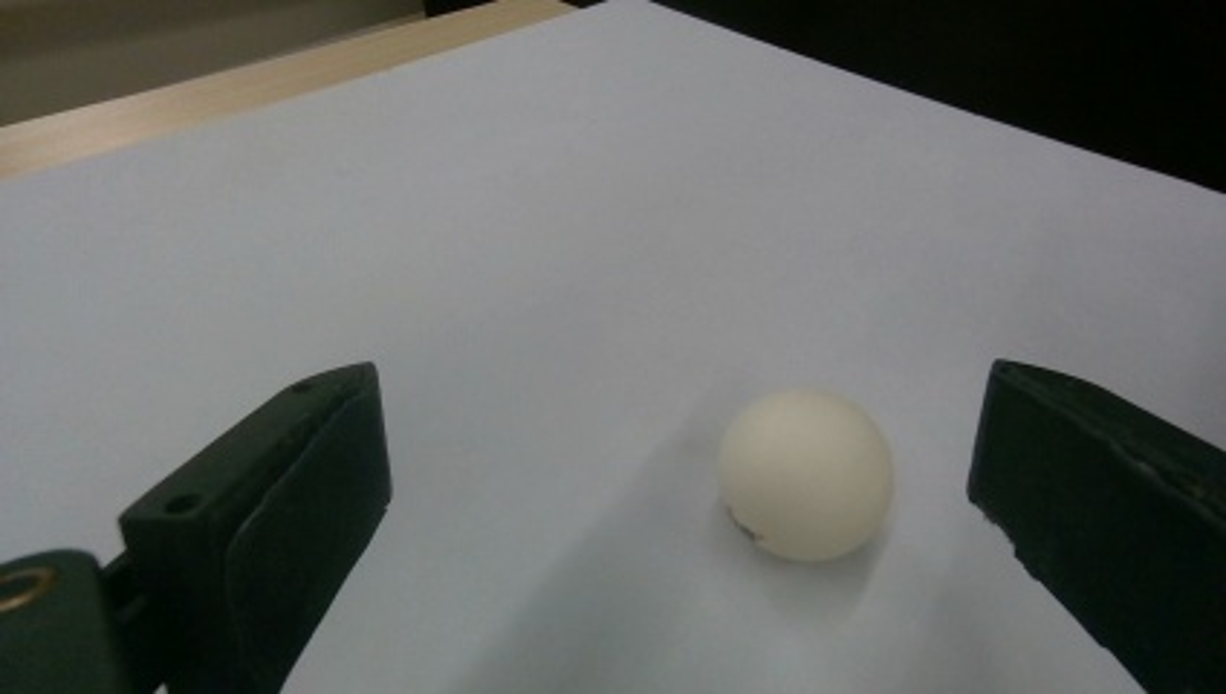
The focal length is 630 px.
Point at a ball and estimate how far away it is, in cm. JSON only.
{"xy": [805, 472], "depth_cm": 13.3}
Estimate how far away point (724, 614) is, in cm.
14.5
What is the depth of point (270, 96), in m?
0.343
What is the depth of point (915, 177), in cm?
29.0
